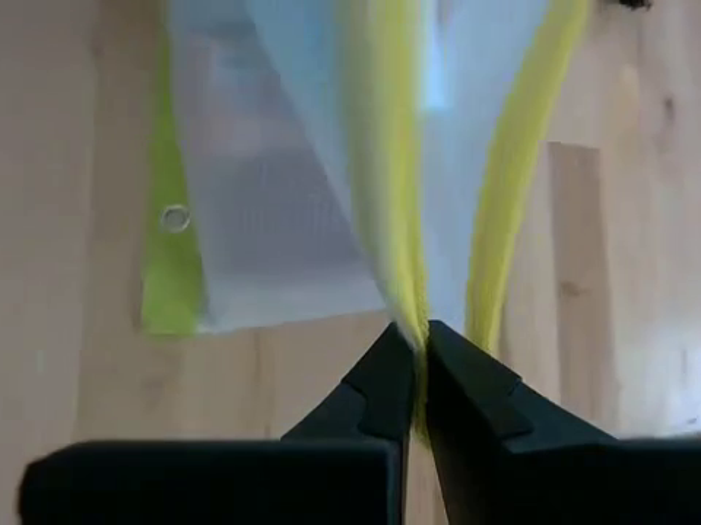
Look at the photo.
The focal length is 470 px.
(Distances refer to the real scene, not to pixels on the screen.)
The Euclidean distance from the point at (625,455) to the point at (643,235) measures 34cm.
The distance from the camera to the point at (8,366) comes out to 21cm.
From the camera's viewpoint, the closer of the point at (190,378) and the point at (433,150) is the point at (190,378).
The point at (433,150) and the point at (336,311) sit about 11cm from each other.
